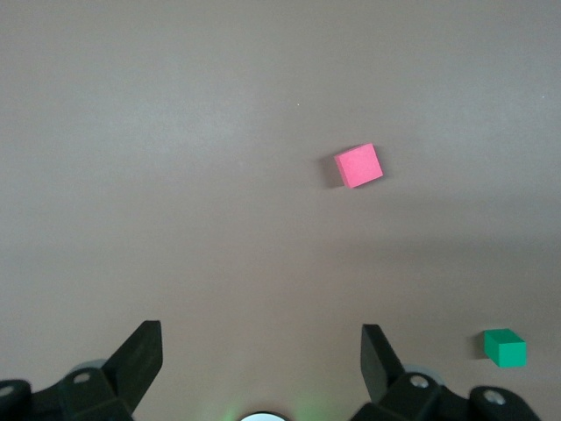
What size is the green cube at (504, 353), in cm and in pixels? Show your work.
True span ≈ 7.2 cm
Opposite edges: (504, 329), (504, 367)
Span in pixels = 367 - 329 = 38 px
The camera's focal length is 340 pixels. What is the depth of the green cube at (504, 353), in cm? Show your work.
Distance from the camera = focal length * true span / span in pixels = 340 * 7.2 / 38 = 64.4 cm
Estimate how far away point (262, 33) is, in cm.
59.4
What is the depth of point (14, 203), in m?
0.657
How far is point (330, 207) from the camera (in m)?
0.641
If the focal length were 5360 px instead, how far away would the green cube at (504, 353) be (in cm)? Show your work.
Distance from the camera = focal length * true span / span in pixels = 5360 * 7.2 / 38 = 1015.6 cm
